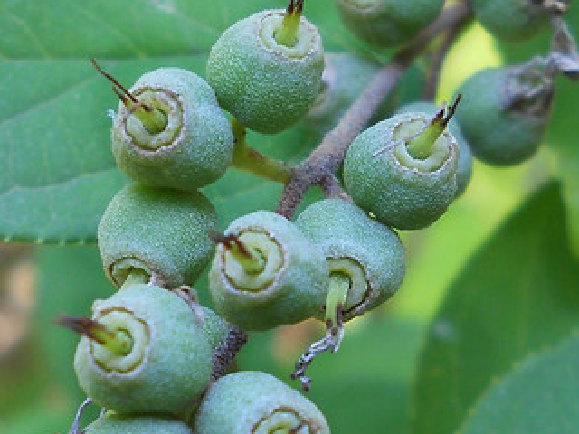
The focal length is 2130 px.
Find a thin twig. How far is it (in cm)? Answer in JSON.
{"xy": [366, 109], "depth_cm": 10.1}
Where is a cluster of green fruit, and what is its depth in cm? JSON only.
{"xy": [319, 237], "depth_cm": 9.0}
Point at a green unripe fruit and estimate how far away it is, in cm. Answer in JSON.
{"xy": [143, 353], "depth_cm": 8.3}
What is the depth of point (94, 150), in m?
0.106
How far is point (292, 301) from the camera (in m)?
0.086
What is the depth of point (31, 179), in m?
0.105
